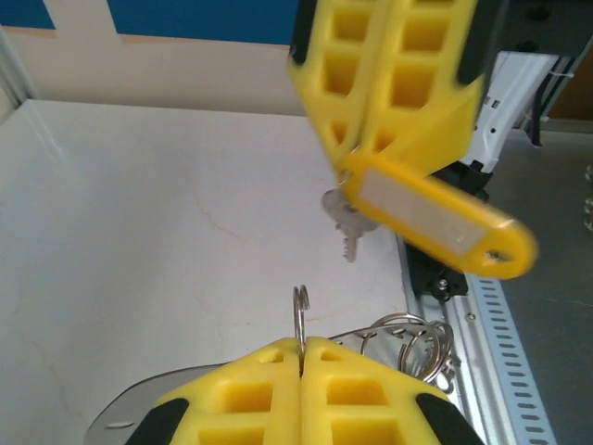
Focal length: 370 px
depth order the white table at pixel (139, 232) vs the long yellow tag at pixel (449, 227) - farther = the white table
measured distance the white table at pixel (139, 232) to the long yellow tag at pixel (449, 227) = 51.0 centimetres
depth at the spot at pixel (369, 282) = 47.7 centimetres
the spot at pixel (64, 268) compared to the spot at pixel (543, 378), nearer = the spot at pixel (543, 378)
nearer of the spot at pixel (38, 127) and the spot at pixel (402, 100) = the spot at pixel (402, 100)
